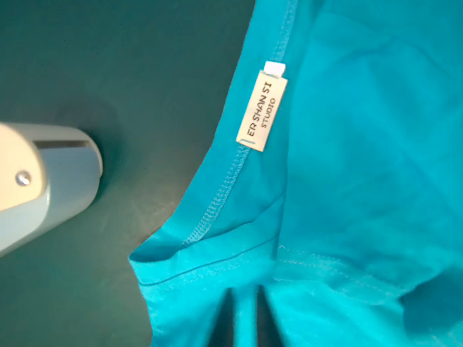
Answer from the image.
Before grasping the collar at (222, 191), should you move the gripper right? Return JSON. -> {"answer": false}
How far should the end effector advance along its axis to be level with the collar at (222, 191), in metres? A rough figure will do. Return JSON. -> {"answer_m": 0.04}
